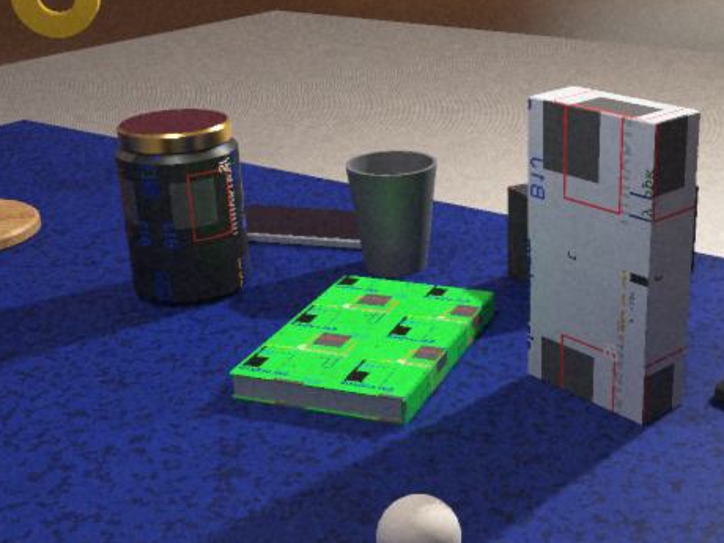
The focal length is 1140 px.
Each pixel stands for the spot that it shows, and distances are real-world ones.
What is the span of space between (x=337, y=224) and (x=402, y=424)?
13.77 inches

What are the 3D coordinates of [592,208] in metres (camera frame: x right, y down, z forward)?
(0.131, -0.036, 0.639)

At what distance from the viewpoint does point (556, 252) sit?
0.672m

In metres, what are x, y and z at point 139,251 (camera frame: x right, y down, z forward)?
(-0.163, -0.015, 0.852)

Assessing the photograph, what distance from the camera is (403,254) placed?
88.4 cm

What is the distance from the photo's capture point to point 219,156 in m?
0.830

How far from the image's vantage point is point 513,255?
868 mm

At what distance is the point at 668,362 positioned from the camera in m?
0.652

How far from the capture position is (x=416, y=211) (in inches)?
34.29

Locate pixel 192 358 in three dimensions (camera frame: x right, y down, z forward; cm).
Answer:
(-11.3, 5.8, 77.5)

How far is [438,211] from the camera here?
1.037 meters

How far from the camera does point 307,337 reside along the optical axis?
0.753 meters

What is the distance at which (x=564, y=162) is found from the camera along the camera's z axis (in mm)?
647
